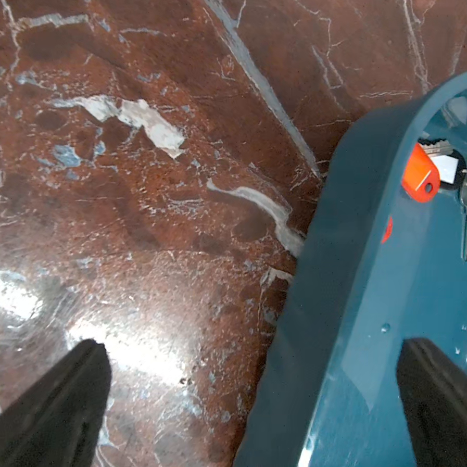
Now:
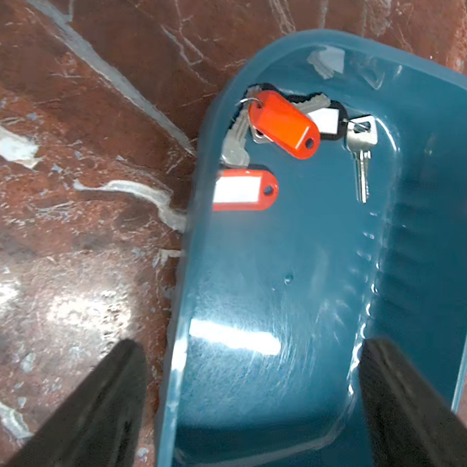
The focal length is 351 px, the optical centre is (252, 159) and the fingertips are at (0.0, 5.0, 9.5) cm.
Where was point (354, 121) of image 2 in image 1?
out of view
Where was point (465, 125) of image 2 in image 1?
out of view
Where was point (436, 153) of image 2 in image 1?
out of view
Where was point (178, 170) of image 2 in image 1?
[301, 189]
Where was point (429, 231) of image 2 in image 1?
out of view
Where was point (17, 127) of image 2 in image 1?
[171, 116]
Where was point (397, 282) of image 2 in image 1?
out of view
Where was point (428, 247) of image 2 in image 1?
out of view
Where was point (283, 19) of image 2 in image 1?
[418, 61]
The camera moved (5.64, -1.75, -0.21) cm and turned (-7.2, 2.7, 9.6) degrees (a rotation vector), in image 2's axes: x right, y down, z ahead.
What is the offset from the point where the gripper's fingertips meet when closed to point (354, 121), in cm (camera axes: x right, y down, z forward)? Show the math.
Same point in image 1: out of view, so can't triangulate
Depth by eye ≈ 22.1 cm
Right of the camera ≈ 6.4 cm
Down from the camera ≈ -2.2 cm
From the fingertips = (right, down, depth) − fingertips = (6.4, -2.2, 22.1) − (0.0, 5.0, 9.5) = (6.4, -7.2, 12.6) cm
Between the fingers? no
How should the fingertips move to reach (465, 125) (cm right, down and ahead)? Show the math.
Same point in image 1: out of view, so can't triangulate
Depth by eye ≈ 18.9 cm
Right of the camera = (x − centre x) × depth / focal length = (465 − 252) × 18.9 / 351 = 11.5 cm
Down from the camera = (y − centre y) × depth / focal length = (125 − 159) × 18.9 / 351 = -1.8 cm
From the fingertips = (right, down, depth) − fingertips = (11.5, -1.8, 18.9) − (0.0, 5.0, 9.5) = (11.5, -6.8, 9.4) cm
Between the fingers? no
